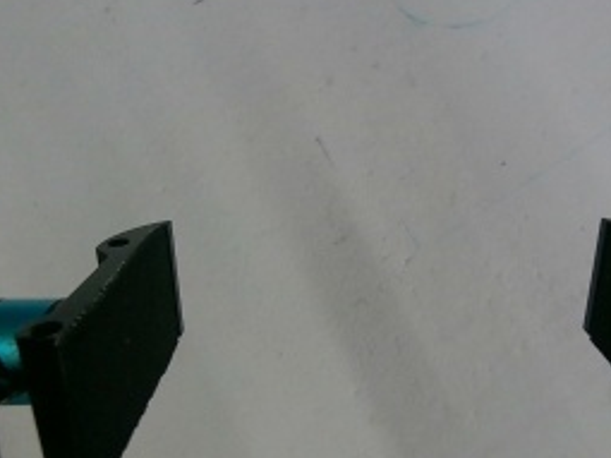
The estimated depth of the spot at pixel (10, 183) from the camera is 9.2 inches.
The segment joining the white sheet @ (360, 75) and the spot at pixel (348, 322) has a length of 4.3 inches.
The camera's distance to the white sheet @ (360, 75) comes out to 9.2 inches.
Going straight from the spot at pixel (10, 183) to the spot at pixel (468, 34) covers 8.5 inches.
